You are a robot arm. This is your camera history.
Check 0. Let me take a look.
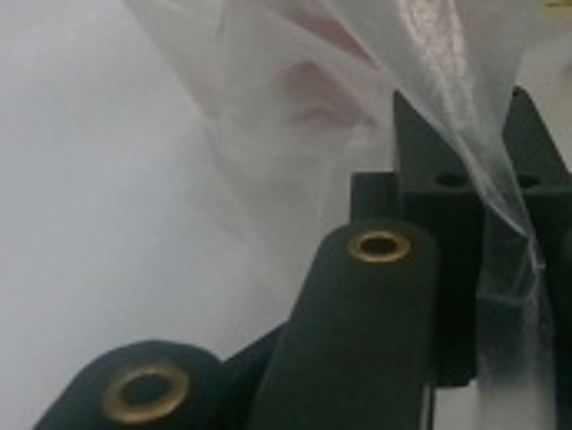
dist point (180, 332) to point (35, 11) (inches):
8.5
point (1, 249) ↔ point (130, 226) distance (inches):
1.9
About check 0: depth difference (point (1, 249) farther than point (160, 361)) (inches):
9.4
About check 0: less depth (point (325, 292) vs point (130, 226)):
point (325, 292)
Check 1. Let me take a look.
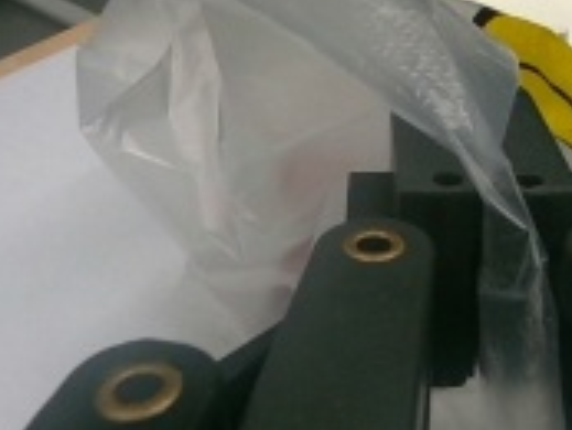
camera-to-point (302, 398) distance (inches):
2.3
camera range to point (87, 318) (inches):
13.3
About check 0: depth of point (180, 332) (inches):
10.9
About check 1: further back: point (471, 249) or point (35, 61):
point (35, 61)
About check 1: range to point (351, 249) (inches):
3.1
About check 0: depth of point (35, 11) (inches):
15.8
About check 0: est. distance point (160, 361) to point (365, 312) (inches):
0.7
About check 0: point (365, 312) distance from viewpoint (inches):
2.7
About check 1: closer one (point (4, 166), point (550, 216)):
point (550, 216)
